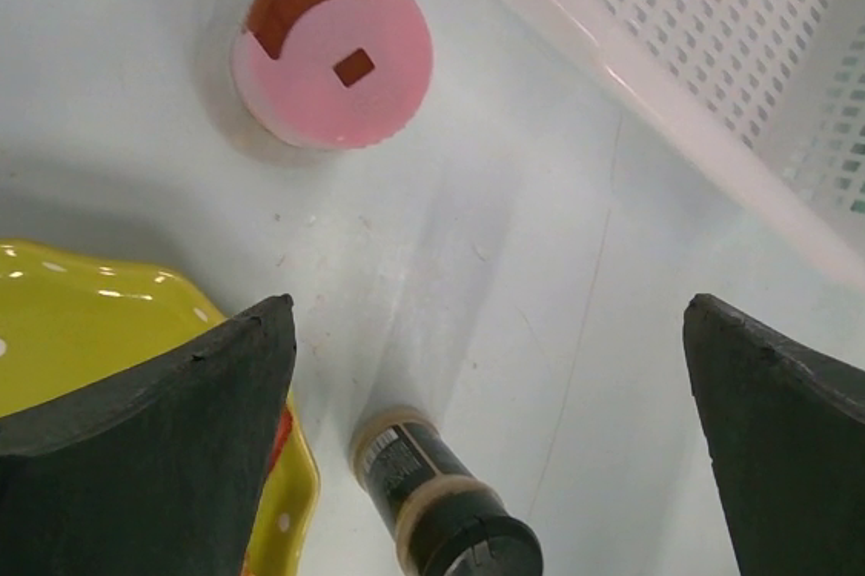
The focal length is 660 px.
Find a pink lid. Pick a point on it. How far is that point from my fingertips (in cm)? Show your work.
Where the fingertips would meet: pixel (487, 317), depth ~ 14.9 cm
Pink lid: pixel (334, 94), depth ~ 16.2 cm
Ahead = object depth - fingertip depth = 16.2 - 14.9 = 1.3 cm
Right of the fingertips ~ -3.8 cm
Down from the fingertips ~ -5.3 cm
Total distance = sqrt(ahead**2 + right**2 + down**2) = sqrt(1.3**2 + (-3.8)**2 + (-5.3)**2) = 6.6 cm
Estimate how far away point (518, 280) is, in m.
0.31
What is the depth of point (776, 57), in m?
0.36
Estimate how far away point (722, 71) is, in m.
0.35
